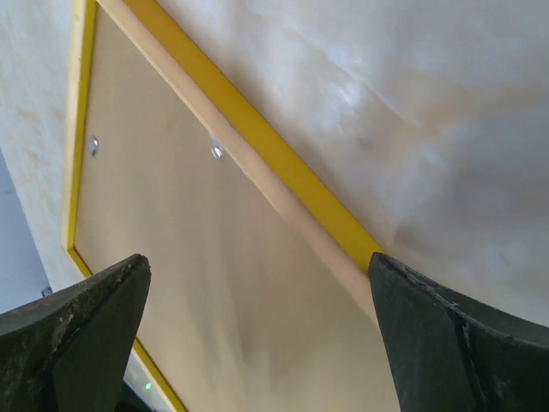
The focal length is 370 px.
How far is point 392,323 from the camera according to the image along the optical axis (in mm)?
122

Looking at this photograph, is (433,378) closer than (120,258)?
Yes

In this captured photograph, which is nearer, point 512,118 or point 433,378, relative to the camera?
point 433,378

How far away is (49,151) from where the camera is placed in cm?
38.9

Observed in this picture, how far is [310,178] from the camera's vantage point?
171 millimetres

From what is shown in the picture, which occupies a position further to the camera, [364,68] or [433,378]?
[364,68]

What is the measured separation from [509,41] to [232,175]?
0.139 metres

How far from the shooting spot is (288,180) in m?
0.168

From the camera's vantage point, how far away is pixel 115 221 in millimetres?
342

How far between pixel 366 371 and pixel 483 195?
0.110 meters

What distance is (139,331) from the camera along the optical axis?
0.400m

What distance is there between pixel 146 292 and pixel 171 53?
0.118 meters

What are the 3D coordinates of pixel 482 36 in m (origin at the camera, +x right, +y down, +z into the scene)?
(0.063, -0.051, 0.112)

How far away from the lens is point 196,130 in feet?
0.702

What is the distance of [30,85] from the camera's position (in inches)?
13.99

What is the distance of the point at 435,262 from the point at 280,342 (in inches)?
4.64

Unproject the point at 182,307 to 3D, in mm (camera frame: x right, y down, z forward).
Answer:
(-77, 85, 308)

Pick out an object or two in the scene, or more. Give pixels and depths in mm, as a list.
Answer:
- board (162, 232): 287 mm
